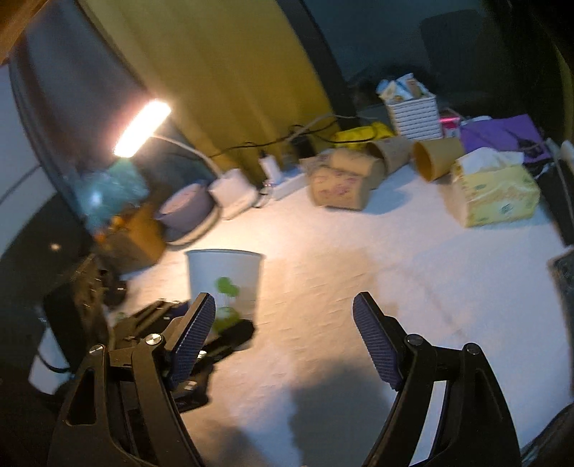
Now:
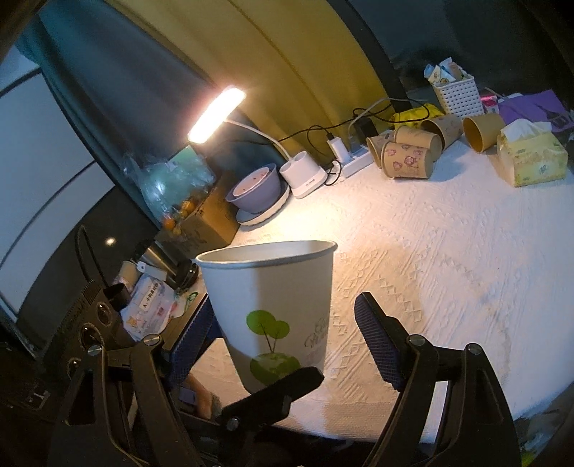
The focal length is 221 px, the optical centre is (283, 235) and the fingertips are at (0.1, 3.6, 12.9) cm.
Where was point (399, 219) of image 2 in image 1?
[318, 258]
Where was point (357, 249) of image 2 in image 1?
[269, 289]
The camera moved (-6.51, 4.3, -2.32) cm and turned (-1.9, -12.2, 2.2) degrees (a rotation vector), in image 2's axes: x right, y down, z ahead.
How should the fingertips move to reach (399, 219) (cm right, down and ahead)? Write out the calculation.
In image 1: (318, 258)
Lens distortion: too large to triangulate
Estimated depth ≈ 30.9 cm
Right of the camera ≈ 17.8 cm
Down from the camera ≈ -2.5 cm
From the fingertips = (right, down, depth) - fingertips = (17.8, -2.5, 30.9) - (0.1, 3.6, 12.9) = (17.7, -6.1, 18.0) cm
If I closed now, would that point be between the fingertips? no
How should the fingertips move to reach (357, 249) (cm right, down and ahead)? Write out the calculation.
In image 1: (269, 289)
Lens distortion: too large to triangulate
Estimated depth ≈ 32.3 cm
Right of the camera ≈ 11.2 cm
Down from the camera ≈ 2.2 cm
From the fingertips = (right, down, depth) - fingertips = (11.2, 2.2, 32.3) - (0.1, 3.6, 12.9) = (11.1, -1.4, 19.4) cm
If I closed now, would that point be between the fingertips? no
